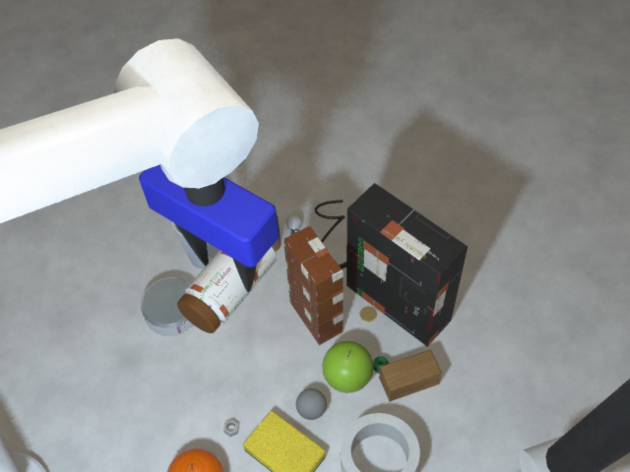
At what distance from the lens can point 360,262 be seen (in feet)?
4.017

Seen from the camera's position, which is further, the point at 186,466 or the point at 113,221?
the point at 113,221

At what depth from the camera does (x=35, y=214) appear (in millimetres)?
1408

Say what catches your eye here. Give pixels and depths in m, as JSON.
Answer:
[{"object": "box", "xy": [314, 284], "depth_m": 1.120}, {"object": "can", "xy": [164, 307], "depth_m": 1.267}]

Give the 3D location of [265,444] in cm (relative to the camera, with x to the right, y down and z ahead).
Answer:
(-6.7, 28.1, 115.7)

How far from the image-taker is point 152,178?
3.060ft

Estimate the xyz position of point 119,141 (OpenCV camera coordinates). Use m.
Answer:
(-0.169, -0.082, 0.744)

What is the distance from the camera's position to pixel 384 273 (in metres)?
1.196

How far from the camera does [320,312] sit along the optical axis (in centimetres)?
118.2

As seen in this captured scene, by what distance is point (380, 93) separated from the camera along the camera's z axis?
1531mm

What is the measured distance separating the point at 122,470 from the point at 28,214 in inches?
18.64

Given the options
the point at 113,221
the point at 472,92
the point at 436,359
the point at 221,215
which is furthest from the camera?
the point at 472,92

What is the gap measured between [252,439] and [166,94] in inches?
22.20

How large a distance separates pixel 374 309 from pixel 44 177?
67.8 cm

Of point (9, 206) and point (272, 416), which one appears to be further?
point (272, 416)

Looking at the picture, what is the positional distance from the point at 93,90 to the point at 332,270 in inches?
26.61

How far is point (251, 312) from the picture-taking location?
1.298 meters

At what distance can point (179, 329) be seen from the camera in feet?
4.153
